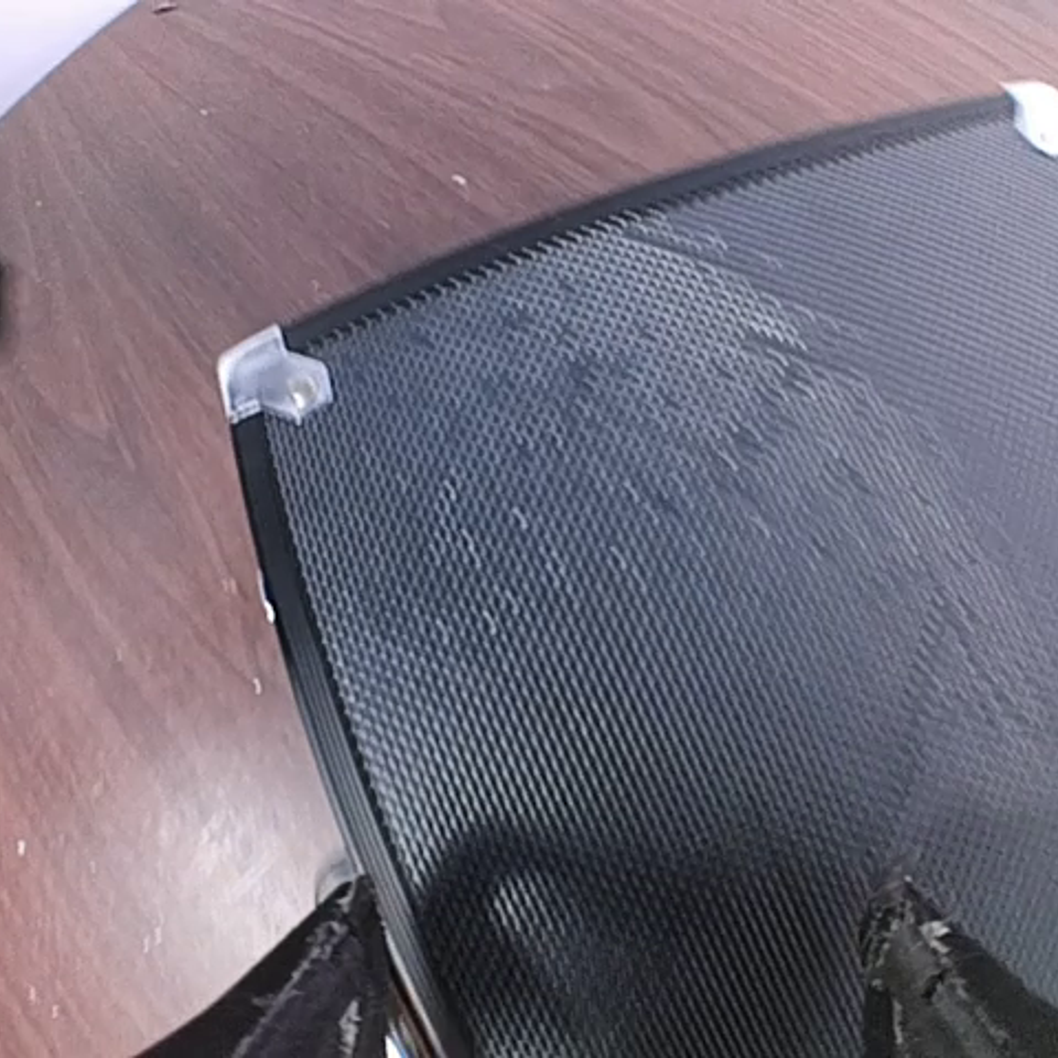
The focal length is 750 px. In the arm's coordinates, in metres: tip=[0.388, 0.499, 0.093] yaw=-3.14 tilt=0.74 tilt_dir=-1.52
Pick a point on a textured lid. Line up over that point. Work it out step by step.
Textured lid: pixel (776, 552)
Spot straight below the gripper: (625, 912)
Gap right in the picture ≈ 0.025 m
Gap up in the picture ≈ 0.054 m
Picture right, in the arm's axes = (cos(yaw), sin(yaw)) = (cos(-3.14), sin(-3.14)) = (-1.000, -0.002)
Picture up, in the arm's axes = (-sin(yaw), cos(yaw)) = (0.002, -1.000)
Move = gap right * picture right + gap up * picture up = 0.025 * (-1.000, -0.002) + 0.054 * (0.002, -1.000) = (-0.025, -0.054) m
New position = tip + move = (0.388, 0.499) + (-0.025, -0.054) = (0.363, 0.445) m
Length of the move = sqrt((-0.025)^2 + (-0.054)^2) = 0.060 m
Lined up already (within 0.02 m)? 0.060 >= 0.02, so no
